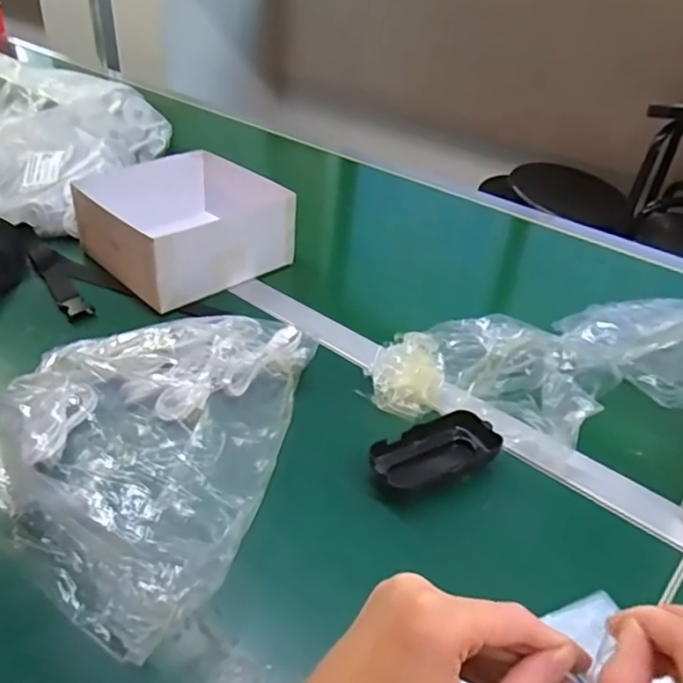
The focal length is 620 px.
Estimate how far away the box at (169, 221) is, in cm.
77.6
